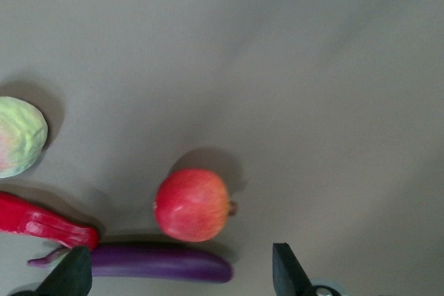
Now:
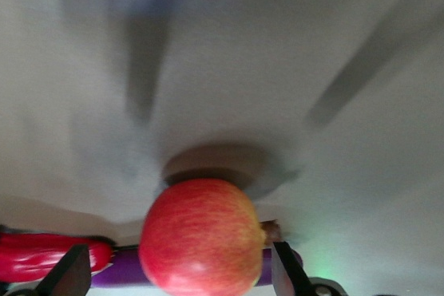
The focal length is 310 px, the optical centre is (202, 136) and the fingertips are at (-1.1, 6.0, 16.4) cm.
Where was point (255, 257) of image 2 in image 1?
[223, 213]
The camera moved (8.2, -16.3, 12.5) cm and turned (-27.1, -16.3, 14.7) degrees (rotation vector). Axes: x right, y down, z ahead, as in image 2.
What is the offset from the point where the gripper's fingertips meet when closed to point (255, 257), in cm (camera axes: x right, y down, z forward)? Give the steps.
Match in image 1: (223, 213)
Lens distortion: small
With the camera's turn undone = (223, 213) rotated by (27.1, 16.3, -14.7) degrees = (318, 43)
Shift in y = 43 - 257 = -214 px
Pixels from centre = 43 - 136 = -93 px
Depth = (focal length * move down - pixels from centre * move ahead) / shift = (310 * (-16.3) - (-93) * 12.5) / (-214) = (-5053 - (-1162.5)) / (-214) = -3890.5 / (-214) = 18.2 cm
Right of the camera = (x - centre x) * depth / focal length = (255 - 202) * 18.2 / 310 = 3.1 cm
Down from the camera = (y - centre y) * depth / focal length = (257 - 136) * 18.2 / 310 = 7.1 cm
Offset = (right, down, depth) - fingertips = (3.1, 7.1, 18.2) - (-1.1, 6.0, 16.4) = (4.2, 1.1, 1.8) cm
Between the fingers? no
